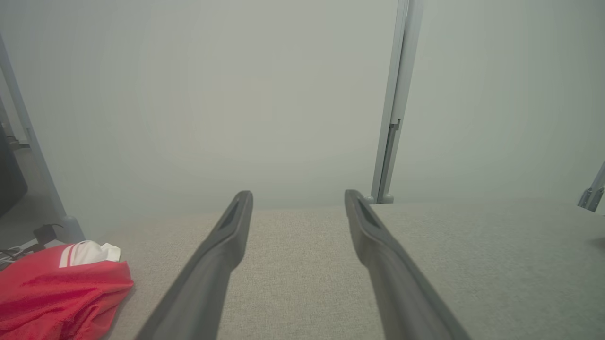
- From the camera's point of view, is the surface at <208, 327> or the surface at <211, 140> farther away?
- The surface at <211, 140>
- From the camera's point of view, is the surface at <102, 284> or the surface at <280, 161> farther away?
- The surface at <280, 161>
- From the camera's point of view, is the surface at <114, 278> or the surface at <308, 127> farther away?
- The surface at <308, 127>
